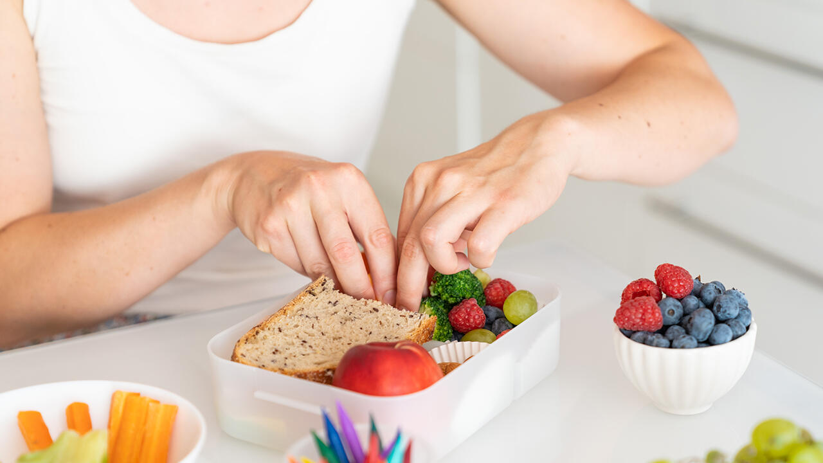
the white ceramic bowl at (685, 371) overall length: 8.3 cm
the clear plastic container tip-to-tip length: 22.9 cm
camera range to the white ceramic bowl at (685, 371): 80.2 cm
